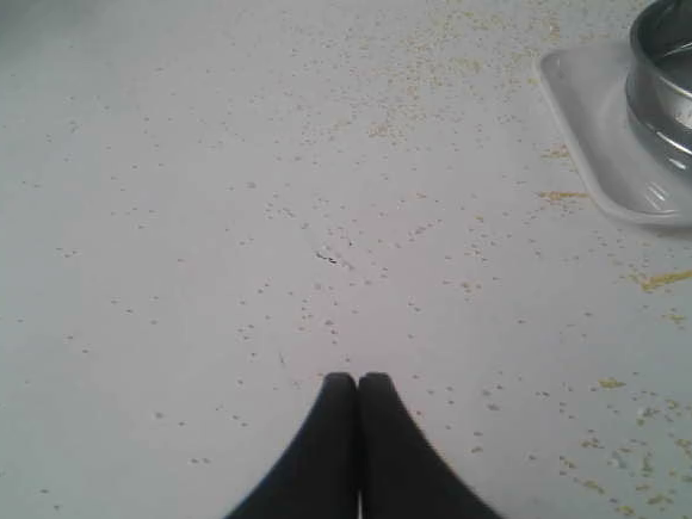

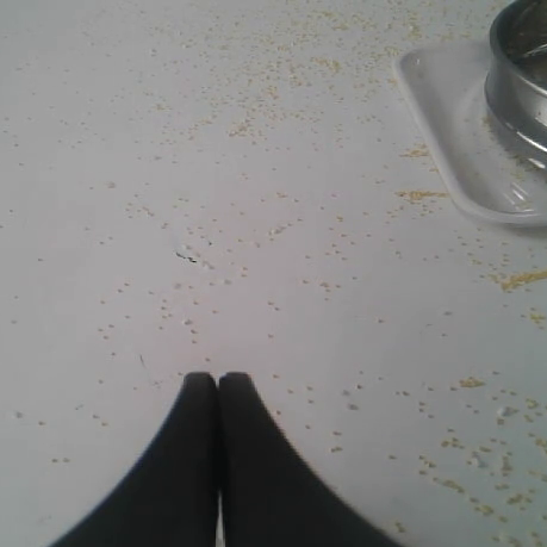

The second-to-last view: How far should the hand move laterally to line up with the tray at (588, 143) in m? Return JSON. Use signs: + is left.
{"left_m": -0.148}
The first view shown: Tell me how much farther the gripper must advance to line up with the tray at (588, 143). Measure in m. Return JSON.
{"result_m": 0.269}
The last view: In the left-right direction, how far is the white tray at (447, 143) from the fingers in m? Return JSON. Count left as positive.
{"left_m": -0.147}
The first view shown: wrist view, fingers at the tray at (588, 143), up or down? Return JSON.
{"result": "up"}
